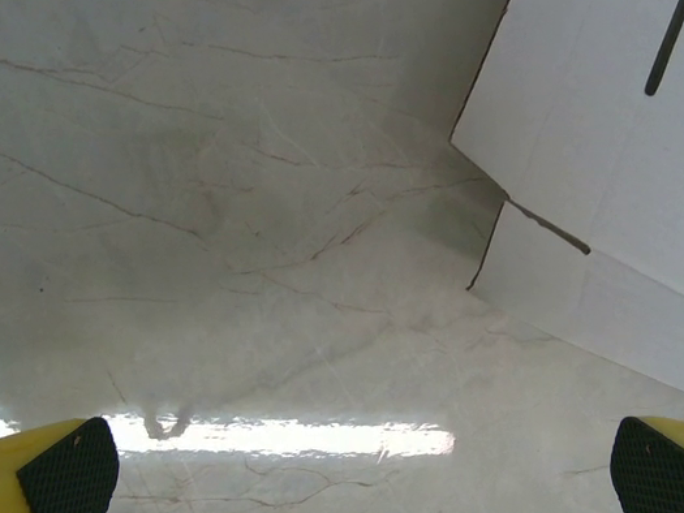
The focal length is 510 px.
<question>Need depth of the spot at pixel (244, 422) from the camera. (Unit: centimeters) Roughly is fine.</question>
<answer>~13 centimeters</answer>
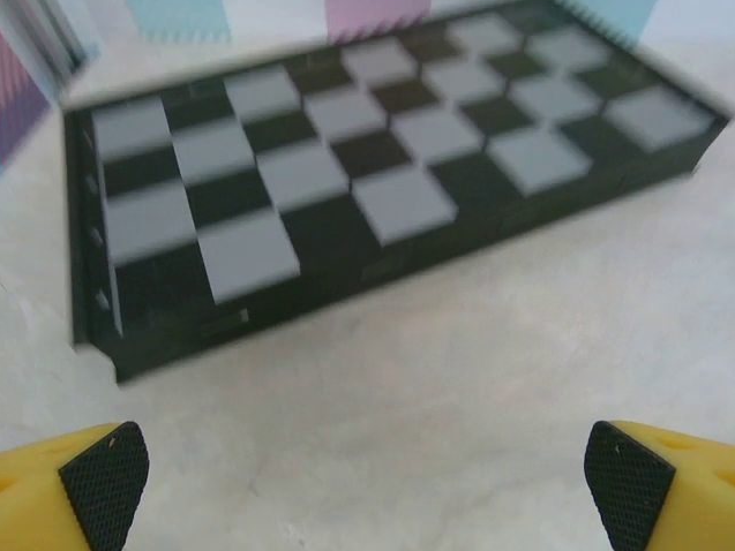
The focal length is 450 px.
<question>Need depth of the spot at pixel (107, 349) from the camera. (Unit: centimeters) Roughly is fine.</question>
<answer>~19 centimeters</answer>
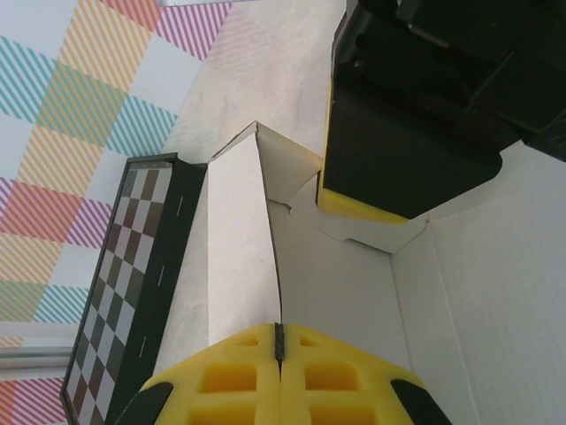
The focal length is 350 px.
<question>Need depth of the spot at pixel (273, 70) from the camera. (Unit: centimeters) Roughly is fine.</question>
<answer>~36 centimeters</answer>
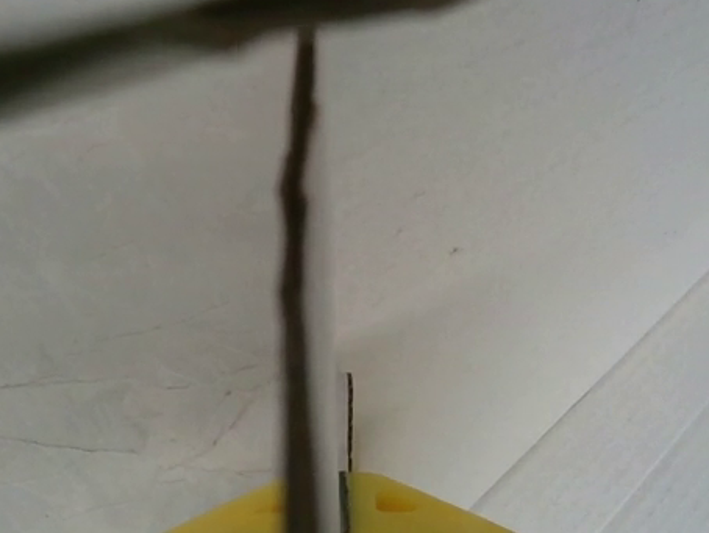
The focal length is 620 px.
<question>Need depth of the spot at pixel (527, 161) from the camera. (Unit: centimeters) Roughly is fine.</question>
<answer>~27 centimeters</answer>
